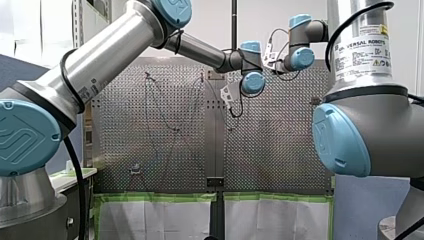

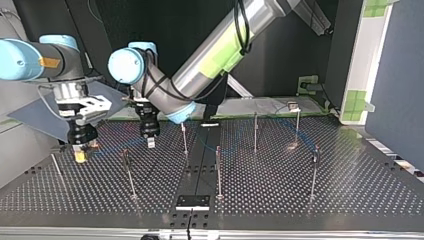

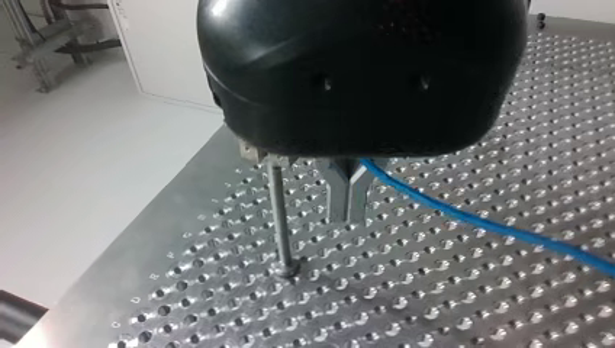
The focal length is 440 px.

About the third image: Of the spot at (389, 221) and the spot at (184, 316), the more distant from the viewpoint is the spot at (389, 221).
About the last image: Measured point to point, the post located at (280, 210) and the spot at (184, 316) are 0.095 metres apart.
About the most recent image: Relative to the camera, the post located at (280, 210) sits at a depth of 0.270 metres.
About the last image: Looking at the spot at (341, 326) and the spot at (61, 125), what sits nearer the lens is the spot at (341, 326).
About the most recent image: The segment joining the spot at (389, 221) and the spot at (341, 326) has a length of 0.098 metres.
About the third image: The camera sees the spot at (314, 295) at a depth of 0.295 metres.
